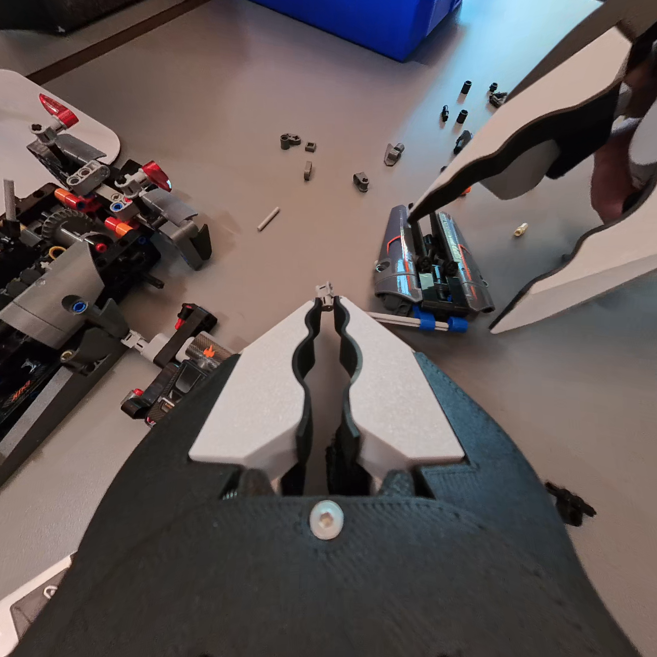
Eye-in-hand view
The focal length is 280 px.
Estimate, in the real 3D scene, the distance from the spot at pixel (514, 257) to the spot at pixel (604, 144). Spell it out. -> seventy-six millimetres
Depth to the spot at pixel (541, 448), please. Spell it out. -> one hundred fifty-five millimetres
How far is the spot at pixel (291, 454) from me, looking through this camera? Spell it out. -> seventy-one millimetres
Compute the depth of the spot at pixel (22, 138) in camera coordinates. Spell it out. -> two hundred eleven millimetres
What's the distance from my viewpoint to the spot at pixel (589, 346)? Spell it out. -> one hundred eighty-one millimetres
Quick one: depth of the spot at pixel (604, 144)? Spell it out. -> one hundred forty-one millimetres
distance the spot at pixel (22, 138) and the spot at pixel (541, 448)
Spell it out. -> four hundred seventeen millimetres
